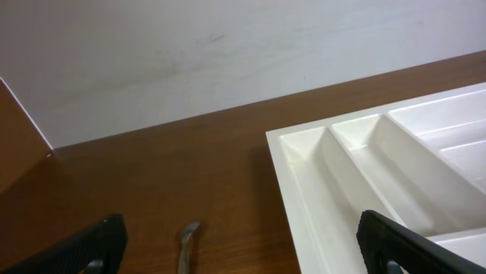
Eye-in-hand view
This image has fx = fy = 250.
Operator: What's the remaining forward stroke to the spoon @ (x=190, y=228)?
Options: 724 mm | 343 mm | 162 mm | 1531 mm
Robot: 162 mm
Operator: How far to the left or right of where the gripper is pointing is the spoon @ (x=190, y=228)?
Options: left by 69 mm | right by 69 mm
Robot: left by 69 mm
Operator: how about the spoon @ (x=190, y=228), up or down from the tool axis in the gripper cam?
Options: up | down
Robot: down
